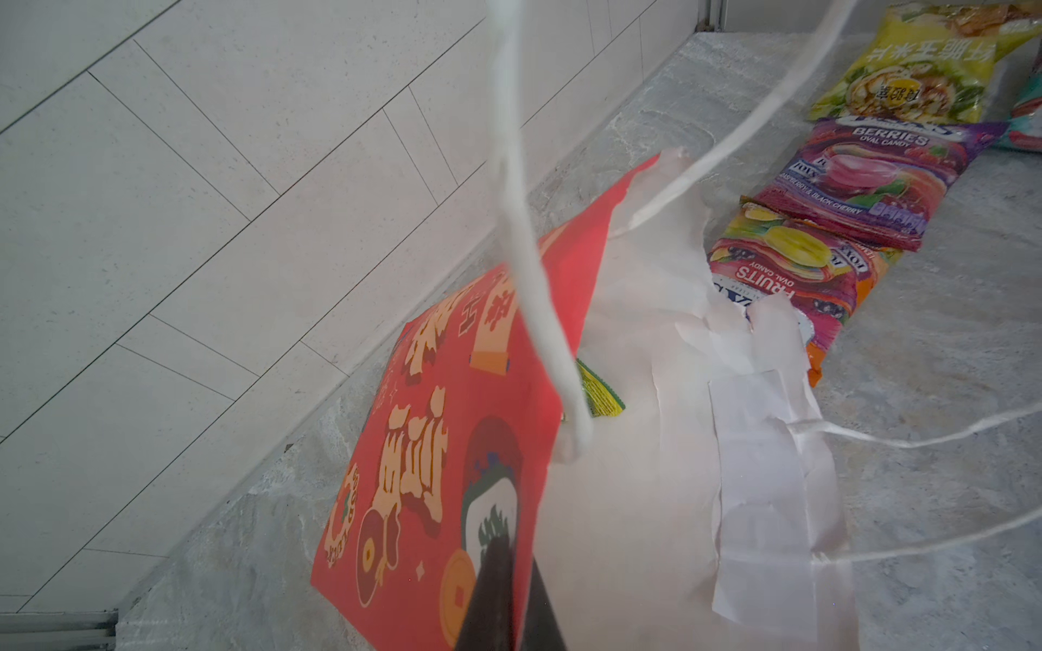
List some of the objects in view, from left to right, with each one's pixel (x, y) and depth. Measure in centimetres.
1. red paper gift bag: [452, 454]; 11.5 cm
2. red candy bag: [762, 252]; 32.7 cm
3. red candy bag: [879, 182]; 32.8 cm

